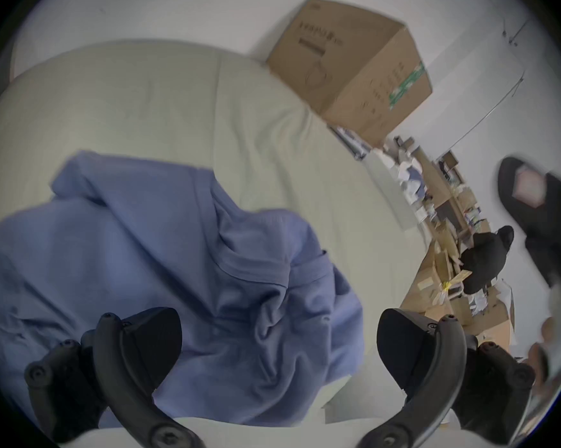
Compute the norm of the vector from the surface at (434, 221) to the crumpled blue short-sleeved shirt near (158, 275).
=> approximately 142.4 cm
Depth of the crumpled blue short-sleeved shirt near (158, 275) from the viewer?
=> approximately 12.3 cm
Depth comparison between the surface at (189, 199) and the surface at (434, 221): which is farther?
=> the surface at (434, 221)
Camera-wise, the surface at (402, 126) or the surface at (234, 145), which is closer?
=> the surface at (234, 145)
